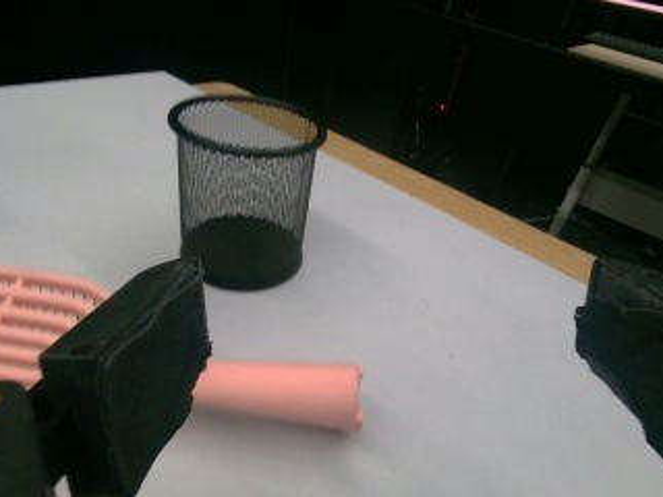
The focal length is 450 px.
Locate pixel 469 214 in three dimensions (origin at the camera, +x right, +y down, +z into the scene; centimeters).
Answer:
(14.6, -3.6, 47.0)

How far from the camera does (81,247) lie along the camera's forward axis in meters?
0.300

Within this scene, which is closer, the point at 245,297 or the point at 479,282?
the point at 245,297

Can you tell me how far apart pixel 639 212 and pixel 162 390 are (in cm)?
176.0

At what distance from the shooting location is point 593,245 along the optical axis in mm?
1772

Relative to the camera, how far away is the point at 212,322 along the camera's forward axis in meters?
0.264

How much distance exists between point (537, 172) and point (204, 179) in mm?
1629

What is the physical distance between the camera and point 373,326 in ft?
0.922

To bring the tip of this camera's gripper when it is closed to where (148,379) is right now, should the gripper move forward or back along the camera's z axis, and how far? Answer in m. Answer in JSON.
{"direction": "back", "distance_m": 0.041}

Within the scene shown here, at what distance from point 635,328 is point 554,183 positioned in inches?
67.93

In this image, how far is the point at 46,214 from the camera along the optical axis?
0.323 m

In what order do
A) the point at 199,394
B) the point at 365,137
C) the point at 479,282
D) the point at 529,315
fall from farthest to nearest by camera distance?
1. the point at 365,137
2. the point at 479,282
3. the point at 529,315
4. the point at 199,394

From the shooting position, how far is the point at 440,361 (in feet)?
0.870

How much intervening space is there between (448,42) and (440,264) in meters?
1.661

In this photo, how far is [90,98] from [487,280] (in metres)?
0.455

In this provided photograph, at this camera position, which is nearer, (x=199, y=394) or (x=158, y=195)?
(x=199, y=394)

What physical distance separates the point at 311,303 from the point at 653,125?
1.607m

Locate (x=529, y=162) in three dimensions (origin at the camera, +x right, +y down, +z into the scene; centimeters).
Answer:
(73.8, -32.0, 163.9)

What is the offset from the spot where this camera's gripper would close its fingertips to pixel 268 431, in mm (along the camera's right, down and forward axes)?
(-44, 79, 100)

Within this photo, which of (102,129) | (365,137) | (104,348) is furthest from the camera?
(365,137)

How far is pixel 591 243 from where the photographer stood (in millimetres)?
1789

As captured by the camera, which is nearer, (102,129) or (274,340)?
(274,340)

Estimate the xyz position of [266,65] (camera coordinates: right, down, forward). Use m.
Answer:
(-0.201, -0.572, 1.414)

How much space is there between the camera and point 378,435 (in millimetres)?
218

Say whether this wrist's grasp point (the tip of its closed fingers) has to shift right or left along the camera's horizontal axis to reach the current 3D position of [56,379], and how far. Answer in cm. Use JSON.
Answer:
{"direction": "left", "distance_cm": 5.0}

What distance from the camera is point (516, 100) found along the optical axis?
5.163 feet

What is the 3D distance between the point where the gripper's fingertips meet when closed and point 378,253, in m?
0.237
